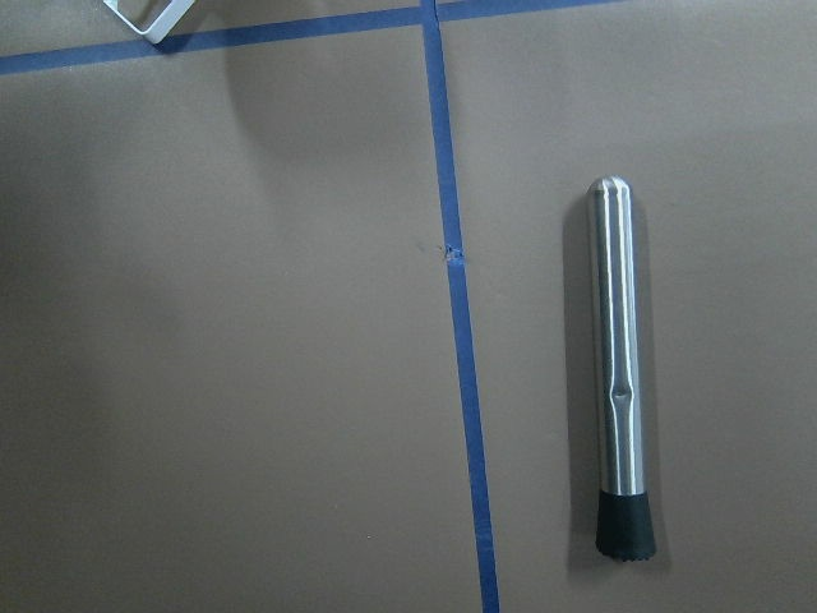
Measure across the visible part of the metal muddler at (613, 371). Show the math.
True size ≈ 20.6 cm
Endpoints: (601, 179), (626, 559)
Size in pixels = sqrt((626 - 601)^2 + (559 - 179)^2) = 381 px
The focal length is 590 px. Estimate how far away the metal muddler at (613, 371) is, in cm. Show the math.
Distance from the camera = focal length * true size / size in pixels = 590 * 20.6 / 381 = 31.9 cm
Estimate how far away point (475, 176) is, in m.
0.335
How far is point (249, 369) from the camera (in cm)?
34.2
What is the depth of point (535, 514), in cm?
34.7
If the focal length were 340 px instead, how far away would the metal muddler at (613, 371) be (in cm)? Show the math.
Distance from the camera = focal length * true size / size in pixels = 340 * 20.6 / 381 = 18.4 cm
